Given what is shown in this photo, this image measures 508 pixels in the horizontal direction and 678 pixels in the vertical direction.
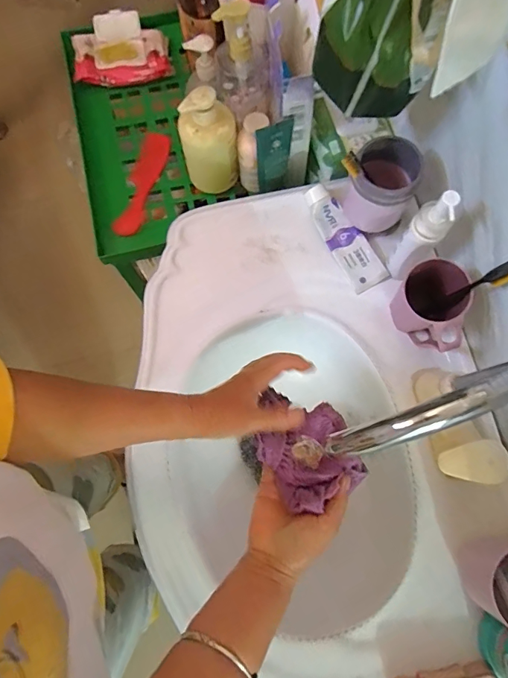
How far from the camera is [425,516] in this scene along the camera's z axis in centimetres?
53.1

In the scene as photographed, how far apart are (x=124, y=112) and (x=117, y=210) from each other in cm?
21.8

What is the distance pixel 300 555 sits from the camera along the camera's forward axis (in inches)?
15.37

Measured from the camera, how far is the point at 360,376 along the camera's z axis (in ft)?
2.031

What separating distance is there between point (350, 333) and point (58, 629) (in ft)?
1.559

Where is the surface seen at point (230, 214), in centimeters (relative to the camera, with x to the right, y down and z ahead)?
(-3.5, -18.8, 63.4)

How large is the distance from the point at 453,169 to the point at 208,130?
0.349 m

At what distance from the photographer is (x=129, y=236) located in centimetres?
72.6

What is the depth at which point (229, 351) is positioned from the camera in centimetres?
62.7

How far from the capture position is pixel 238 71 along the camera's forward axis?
1.978 feet

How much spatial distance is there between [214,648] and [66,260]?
142.2 cm

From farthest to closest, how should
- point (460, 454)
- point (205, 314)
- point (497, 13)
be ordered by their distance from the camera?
point (205, 314) > point (460, 454) > point (497, 13)

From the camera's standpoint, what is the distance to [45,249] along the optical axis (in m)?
1.503

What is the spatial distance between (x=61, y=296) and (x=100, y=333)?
0.649 ft

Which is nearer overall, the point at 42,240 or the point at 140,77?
the point at 140,77

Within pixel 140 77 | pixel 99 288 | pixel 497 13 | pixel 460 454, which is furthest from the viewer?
pixel 99 288

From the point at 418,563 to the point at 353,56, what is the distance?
1.937 feet

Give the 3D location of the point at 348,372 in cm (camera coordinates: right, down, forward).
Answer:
(14.1, 5.0, 62.4)

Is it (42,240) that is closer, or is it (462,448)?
(462,448)

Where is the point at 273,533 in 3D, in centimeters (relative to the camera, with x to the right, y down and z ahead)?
(1.9, 19.1, 41.1)

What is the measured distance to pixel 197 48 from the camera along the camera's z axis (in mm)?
647

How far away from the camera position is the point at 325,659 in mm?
499

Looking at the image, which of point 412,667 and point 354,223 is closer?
point 412,667
